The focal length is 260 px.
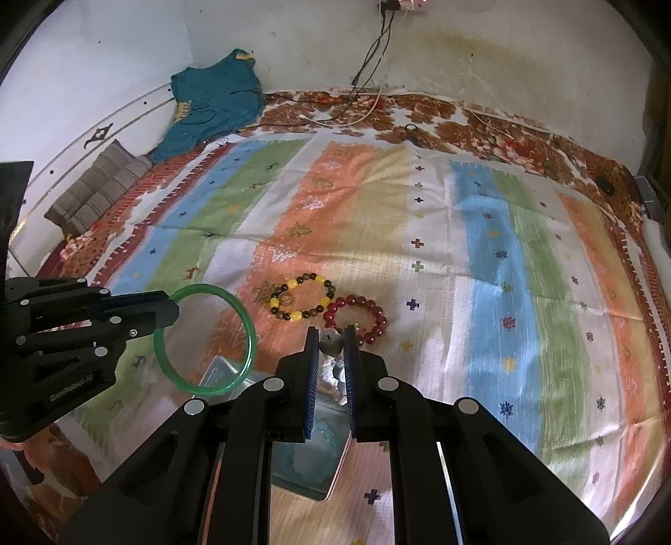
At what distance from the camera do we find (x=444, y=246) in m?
0.372

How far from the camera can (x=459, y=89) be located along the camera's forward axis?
0.669 meters

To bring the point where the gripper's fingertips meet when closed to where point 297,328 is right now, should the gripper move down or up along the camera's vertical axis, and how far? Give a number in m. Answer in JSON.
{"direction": "down", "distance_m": 0.030}

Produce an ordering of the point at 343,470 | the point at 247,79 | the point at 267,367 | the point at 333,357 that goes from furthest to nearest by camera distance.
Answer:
1. the point at 247,79
2. the point at 267,367
3. the point at 343,470
4. the point at 333,357

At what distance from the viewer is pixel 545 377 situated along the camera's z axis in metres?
0.231

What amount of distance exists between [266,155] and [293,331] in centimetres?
48.6

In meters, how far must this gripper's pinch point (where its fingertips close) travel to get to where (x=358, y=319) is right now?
0.185

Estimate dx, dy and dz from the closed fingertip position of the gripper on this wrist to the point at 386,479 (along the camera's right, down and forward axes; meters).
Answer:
(0.046, 0.154, 0.051)

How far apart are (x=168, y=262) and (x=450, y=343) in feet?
1.476

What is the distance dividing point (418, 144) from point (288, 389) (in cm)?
70.5

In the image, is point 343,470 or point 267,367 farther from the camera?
point 267,367

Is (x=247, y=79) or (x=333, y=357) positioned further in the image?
(x=247, y=79)

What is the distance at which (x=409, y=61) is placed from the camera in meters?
0.653

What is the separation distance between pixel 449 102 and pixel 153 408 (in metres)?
1.087

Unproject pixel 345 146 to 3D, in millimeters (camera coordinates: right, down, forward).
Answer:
(27, -322, 592)

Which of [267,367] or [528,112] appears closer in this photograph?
[267,367]

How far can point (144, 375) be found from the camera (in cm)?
25.0

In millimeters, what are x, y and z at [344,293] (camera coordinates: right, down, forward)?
(13, 25, 336)

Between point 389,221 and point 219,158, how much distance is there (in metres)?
0.515

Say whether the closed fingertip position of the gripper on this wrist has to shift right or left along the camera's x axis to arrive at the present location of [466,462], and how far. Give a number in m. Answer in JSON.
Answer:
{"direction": "right", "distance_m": 0.031}

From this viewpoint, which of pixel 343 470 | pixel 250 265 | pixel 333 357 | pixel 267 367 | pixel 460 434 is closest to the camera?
pixel 460 434

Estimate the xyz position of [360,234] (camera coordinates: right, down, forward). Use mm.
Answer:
(38, -61, 393)

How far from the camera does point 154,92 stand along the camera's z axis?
0.683 meters

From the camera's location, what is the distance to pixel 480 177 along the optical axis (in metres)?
0.502

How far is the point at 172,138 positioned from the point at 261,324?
2.677 feet

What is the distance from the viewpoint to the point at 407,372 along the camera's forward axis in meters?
0.259

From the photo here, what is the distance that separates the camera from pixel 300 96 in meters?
0.818
